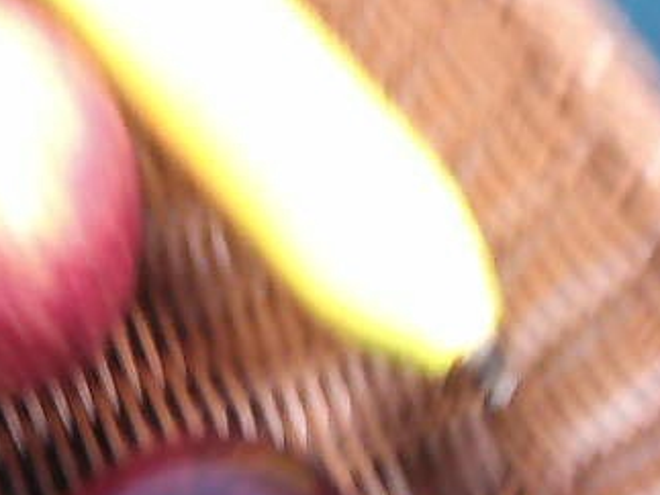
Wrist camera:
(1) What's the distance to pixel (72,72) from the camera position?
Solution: 0.157m
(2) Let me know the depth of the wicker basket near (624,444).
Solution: 0.172m
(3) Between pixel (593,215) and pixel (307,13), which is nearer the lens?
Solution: pixel (593,215)
